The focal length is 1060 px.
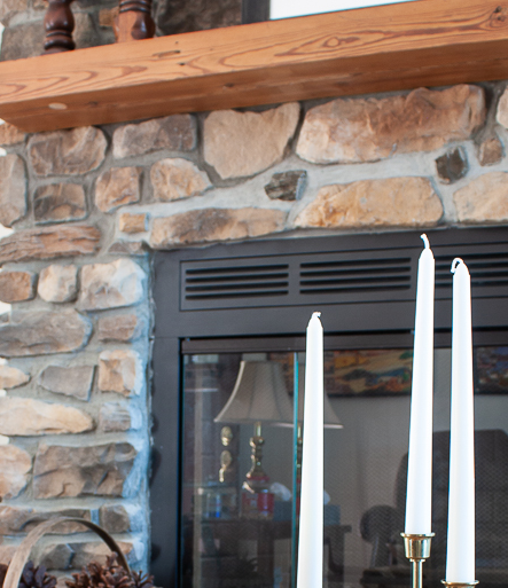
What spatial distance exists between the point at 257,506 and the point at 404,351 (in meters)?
0.49

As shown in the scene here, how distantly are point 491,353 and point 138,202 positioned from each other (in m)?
0.87

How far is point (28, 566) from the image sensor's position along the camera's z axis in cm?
223

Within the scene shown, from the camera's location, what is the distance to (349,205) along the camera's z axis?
7.58ft

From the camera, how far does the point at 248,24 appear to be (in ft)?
7.51

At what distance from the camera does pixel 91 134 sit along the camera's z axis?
256cm

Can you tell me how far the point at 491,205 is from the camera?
222cm

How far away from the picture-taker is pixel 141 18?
2.42 m

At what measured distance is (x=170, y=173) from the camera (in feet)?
8.10

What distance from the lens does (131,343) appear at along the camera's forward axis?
245cm

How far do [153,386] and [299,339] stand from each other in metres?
0.37

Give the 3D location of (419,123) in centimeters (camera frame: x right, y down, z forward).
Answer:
(35, -36, 229)

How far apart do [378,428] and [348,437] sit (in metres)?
0.08

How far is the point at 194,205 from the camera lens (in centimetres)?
244

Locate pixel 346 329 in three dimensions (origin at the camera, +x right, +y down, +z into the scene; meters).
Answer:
(0.20, 0.08, 2.34)

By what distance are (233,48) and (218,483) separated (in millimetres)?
964

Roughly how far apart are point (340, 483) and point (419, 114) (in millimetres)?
818

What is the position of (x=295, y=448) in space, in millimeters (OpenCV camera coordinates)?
(93, 349, 2386)
